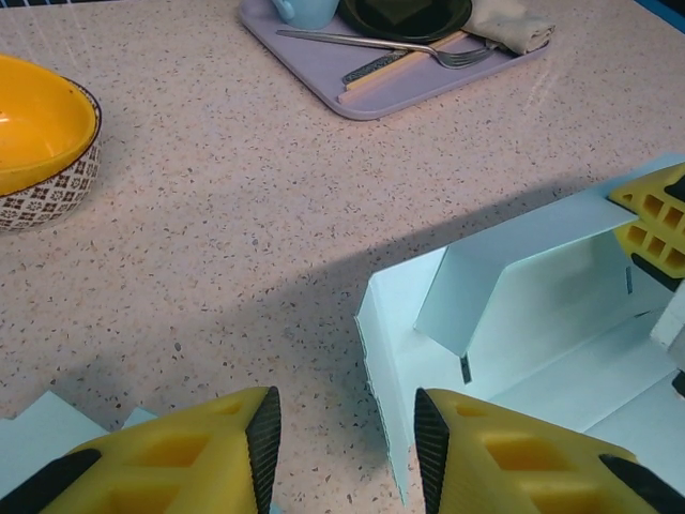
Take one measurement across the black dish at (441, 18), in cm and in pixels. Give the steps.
Actual size ≈ 13.0 cm
Edge pixels: (345, 21), (466, 21)
Apparent size = 466 − 345 = 121 px
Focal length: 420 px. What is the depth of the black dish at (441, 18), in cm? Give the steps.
Distance from the camera = focal length × actual size / apparent size = 420 × 13.0 / 121 = 45.1 cm
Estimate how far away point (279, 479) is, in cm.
20.8
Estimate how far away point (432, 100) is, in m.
0.404
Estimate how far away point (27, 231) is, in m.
0.269
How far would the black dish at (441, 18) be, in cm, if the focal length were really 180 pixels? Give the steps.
Distance from the camera = focal length × actual size / apparent size = 180 × 13.0 / 121 = 19.3 cm
